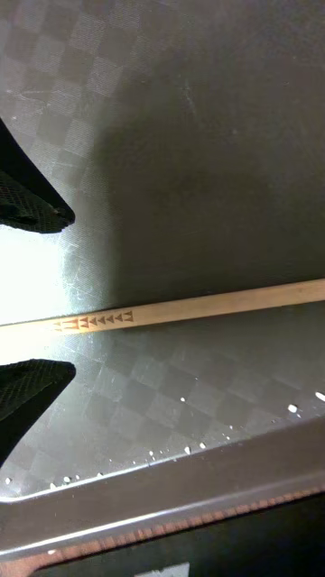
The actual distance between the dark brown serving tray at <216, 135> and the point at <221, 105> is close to 0.011 m.
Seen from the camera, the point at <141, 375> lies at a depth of 0.120 m.
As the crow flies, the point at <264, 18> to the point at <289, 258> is 0.086 m.
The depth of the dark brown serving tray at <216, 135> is 0.109 m.
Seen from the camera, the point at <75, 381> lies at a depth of 0.124 m.
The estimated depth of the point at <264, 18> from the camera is 0.104 m.
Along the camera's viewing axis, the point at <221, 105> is 0.108 m out.
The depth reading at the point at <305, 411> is 0.112 m.
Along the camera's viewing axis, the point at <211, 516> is 0.123 m out.
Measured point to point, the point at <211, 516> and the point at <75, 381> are 0.081 m apart.
